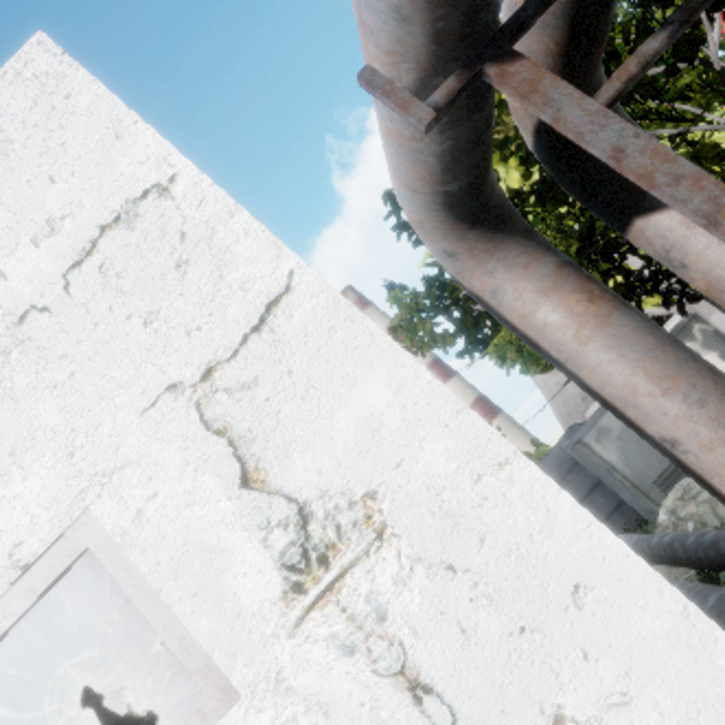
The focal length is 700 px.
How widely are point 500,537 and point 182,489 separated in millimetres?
1704

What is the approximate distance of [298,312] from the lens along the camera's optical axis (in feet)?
13.1

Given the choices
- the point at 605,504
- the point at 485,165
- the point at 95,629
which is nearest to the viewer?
the point at 485,165

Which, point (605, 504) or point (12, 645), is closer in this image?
point (12, 645)

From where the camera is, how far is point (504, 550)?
11.5 ft

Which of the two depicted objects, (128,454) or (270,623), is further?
(128,454)

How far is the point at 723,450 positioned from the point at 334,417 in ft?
6.98

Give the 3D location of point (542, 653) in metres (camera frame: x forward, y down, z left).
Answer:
(3.38, 1.37, -0.84)

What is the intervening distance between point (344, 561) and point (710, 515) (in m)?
14.3

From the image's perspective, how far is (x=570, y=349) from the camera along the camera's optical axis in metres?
4.23

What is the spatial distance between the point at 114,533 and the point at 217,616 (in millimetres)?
743

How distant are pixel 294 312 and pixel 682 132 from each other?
5.64 m

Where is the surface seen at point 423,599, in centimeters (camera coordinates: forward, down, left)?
(351, 117, -30)

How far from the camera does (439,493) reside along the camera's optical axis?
11.9 feet

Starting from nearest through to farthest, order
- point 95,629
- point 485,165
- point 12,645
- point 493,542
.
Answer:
point 493,542, point 485,165, point 12,645, point 95,629

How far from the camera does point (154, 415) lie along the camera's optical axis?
13.0ft

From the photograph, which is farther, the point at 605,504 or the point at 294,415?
the point at 605,504

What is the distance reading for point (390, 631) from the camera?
3.50 meters

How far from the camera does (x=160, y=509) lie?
381 cm

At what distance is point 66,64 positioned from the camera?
4.67 meters

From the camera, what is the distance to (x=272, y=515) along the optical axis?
372cm

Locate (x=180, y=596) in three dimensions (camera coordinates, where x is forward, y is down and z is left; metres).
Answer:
(3.68, 1.24, 0.97)

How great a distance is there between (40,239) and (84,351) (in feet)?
2.78
